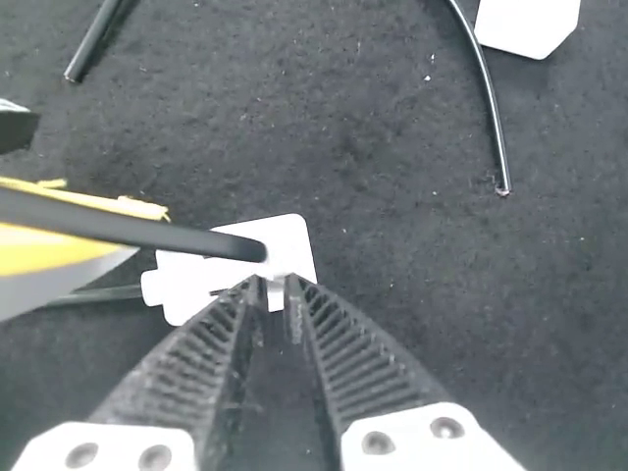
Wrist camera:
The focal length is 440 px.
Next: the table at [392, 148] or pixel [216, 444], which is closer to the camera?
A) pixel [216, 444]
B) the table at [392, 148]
A) pixel [216, 444]
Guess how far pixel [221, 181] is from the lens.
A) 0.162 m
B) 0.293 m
A) 0.162 m
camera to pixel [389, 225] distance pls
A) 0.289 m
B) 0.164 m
B) 0.164 m
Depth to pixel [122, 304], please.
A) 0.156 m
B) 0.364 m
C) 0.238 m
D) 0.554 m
A) 0.156 m
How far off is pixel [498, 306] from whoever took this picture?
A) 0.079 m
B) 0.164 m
B) 0.164 m
